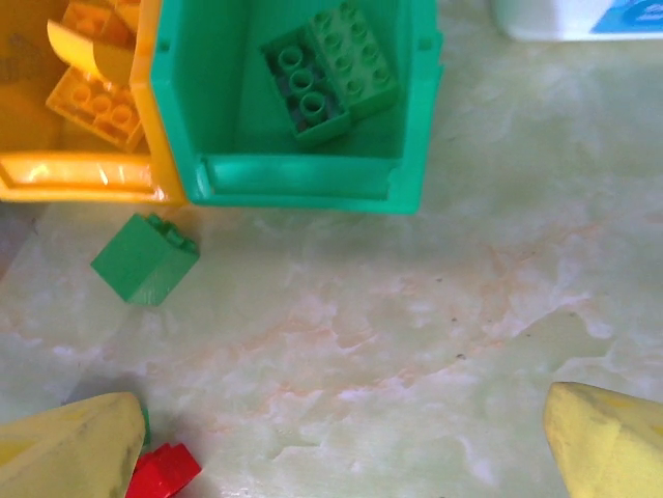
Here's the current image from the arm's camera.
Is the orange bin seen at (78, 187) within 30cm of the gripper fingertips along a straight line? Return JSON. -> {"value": true}
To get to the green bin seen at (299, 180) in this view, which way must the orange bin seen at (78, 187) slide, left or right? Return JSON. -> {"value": "right"}
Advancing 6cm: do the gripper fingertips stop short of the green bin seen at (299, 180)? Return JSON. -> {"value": true}
